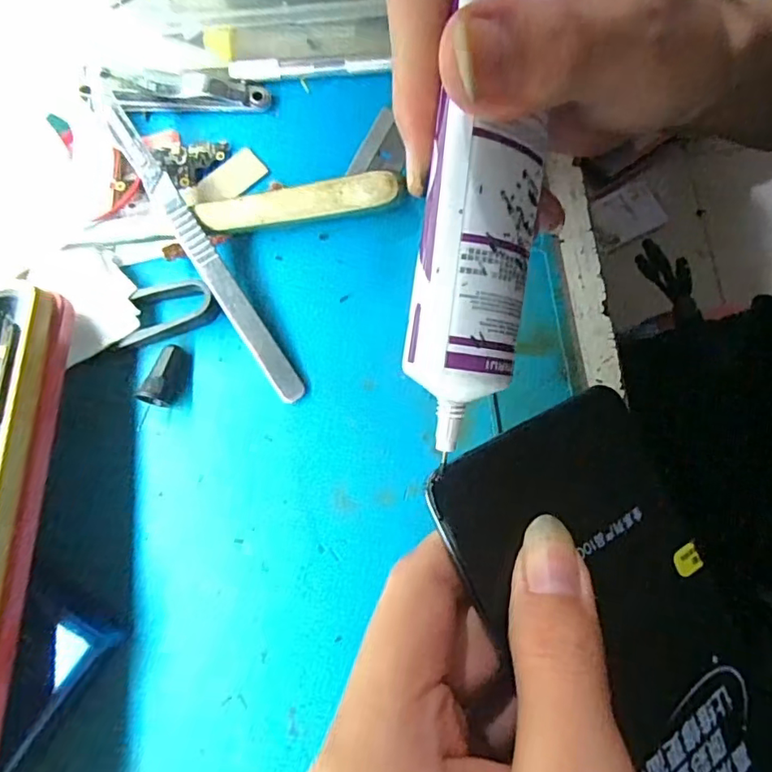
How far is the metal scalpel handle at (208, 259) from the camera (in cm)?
20.1
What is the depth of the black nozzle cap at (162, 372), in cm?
19.6
